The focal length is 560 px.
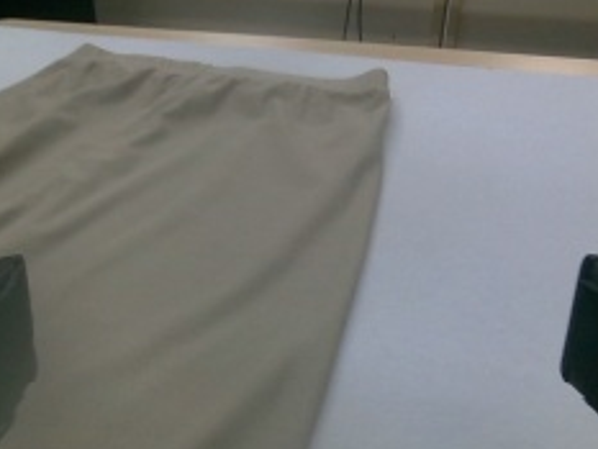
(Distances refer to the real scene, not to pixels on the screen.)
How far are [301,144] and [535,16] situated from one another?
1.34 m

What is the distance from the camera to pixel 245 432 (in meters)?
0.17

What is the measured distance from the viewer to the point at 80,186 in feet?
0.94

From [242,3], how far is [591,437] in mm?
1584

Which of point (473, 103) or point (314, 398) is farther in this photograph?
point (473, 103)

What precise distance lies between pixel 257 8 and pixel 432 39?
48.4cm

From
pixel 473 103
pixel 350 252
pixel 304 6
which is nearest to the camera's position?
pixel 350 252

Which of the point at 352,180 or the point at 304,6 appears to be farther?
the point at 304,6

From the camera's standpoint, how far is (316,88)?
0.40m

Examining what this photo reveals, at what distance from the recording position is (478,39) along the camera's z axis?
150.2 cm

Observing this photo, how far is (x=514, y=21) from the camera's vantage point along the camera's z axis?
1.46 meters

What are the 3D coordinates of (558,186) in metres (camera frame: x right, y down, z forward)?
(0.129, -0.019, 0.292)

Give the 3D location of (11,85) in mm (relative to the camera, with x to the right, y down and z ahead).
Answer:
(-226, -110, 421)

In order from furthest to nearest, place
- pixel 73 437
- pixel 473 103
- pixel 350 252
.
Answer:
pixel 473 103, pixel 350 252, pixel 73 437

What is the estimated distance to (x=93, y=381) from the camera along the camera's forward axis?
18.4 cm

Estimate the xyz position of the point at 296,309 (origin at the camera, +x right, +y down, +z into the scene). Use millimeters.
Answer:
(-1, 33, 215)

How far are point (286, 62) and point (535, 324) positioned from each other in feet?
1.01

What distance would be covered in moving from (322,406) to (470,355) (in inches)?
2.22

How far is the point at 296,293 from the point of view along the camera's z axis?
222 mm

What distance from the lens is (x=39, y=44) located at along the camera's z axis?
0.51 m

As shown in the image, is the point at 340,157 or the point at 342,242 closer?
the point at 342,242

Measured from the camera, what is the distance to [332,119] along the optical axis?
0.36 m

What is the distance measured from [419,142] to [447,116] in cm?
4.5
